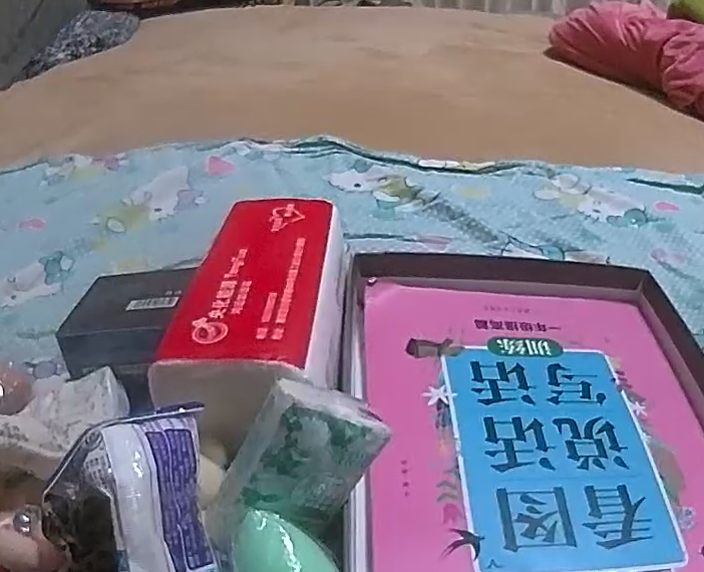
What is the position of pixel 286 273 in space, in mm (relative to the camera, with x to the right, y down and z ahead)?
(-33, -7, 317)

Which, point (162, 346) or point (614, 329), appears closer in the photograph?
point (162, 346)

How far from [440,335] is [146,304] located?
0.185 meters

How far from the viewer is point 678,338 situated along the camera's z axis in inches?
14.96

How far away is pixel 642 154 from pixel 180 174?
1.877 ft

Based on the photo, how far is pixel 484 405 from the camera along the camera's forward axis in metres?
0.347

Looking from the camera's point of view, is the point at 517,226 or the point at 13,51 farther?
the point at 13,51

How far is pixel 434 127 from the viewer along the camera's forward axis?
76.9cm

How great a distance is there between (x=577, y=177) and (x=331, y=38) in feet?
2.654

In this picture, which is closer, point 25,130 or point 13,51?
point 25,130

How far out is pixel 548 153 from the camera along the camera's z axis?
2.344 ft

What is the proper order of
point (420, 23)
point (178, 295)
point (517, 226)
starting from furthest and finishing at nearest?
point (420, 23), point (517, 226), point (178, 295)

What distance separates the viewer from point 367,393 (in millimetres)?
353

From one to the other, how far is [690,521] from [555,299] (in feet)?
0.649

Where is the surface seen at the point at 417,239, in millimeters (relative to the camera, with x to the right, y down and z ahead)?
(56, -41, 532)

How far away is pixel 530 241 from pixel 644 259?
10.6 cm

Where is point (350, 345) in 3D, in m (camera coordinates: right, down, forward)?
(-0.001, 0.035, 0.367)

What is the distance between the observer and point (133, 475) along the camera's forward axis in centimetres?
19.8

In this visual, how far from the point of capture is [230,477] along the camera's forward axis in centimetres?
24.4

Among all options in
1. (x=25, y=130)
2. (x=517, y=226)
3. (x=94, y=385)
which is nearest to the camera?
(x=94, y=385)

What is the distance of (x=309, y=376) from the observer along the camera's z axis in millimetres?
258

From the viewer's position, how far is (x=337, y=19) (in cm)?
151.7

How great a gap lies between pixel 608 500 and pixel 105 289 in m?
0.314
